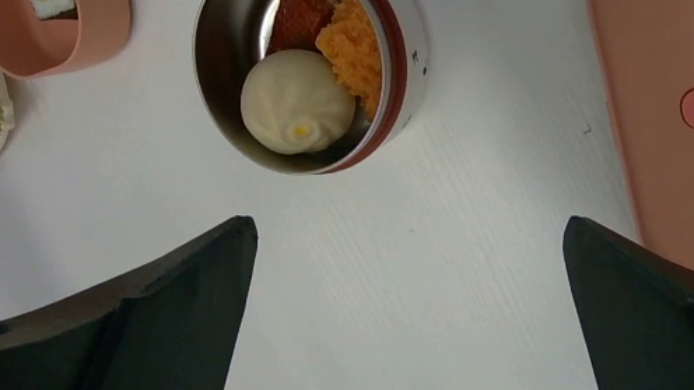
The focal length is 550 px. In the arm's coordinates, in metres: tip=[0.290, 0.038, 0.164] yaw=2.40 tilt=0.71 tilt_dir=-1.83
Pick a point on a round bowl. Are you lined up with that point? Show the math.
Round bowl: pixel (232, 31)
Going straight down, the gripper lands at: (521, 125)
Offset right in the picture ≈ -0.146 m
Offset up in the picture ≈ 0.050 m
Picture right, in the arm's axes = (cos(yaw), sin(yaw)) = (cos(2.40), sin(2.40)) = (-0.737, 0.675)
Picture up, in the arm's axes = (-sin(yaw), cos(yaw)) = (-0.675, -0.737)
Move = offset right · picture right + offset up · picture up = -0.146 · (-0.737, 0.675) + 0.050 · (-0.675, -0.737) = (0.074, -0.135) m
New position = tip + move = (0.290, 0.038) + (0.074, -0.135) = (0.364, -0.097) m
Distance to move = √(0.074² + (-0.135)²) = 0.154 m
Lined up (within 0.02 m)? 0.154 ≥ 0.02, so no
